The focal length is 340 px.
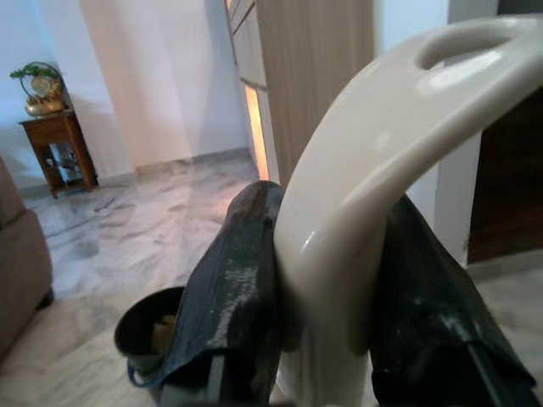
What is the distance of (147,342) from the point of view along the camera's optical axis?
0.956 meters

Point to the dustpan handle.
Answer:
[382, 161]

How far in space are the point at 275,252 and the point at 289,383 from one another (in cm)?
3.6

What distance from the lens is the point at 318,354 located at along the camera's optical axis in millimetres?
70

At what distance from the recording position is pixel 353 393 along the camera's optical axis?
79mm

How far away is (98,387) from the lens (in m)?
1.005

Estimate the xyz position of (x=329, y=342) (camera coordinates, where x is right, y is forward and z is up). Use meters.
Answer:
(0.012, 0.067, -0.029)

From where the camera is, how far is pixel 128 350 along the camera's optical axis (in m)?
0.875

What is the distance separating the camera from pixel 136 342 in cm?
92.2

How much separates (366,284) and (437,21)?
1.055 m

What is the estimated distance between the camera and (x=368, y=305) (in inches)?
2.59

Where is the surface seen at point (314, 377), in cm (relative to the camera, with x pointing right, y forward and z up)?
(1.0, 7.4, -3.9)

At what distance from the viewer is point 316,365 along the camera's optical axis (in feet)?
0.234
